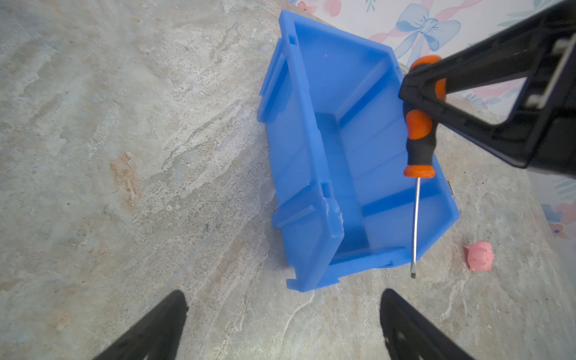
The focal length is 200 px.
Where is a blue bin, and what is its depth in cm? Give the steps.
Position in the image: (299, 156)
Opposite edges: (321, 23), (351, 273)
Apparent span = sqrt((351 - 321)^2 + (273 - 23)^2) = 252 px
True span ≈ 23.8 cm
Distance = focal length * true span / apparent span = 200 * 23.8 / 252 = 18.9 cm
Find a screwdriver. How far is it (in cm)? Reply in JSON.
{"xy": [419, 146], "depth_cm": 15.7}
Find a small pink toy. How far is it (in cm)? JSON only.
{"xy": [480, 255], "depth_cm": 33.4}
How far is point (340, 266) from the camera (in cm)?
19.1
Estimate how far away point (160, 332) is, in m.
0.07
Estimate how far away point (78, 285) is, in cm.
16.2
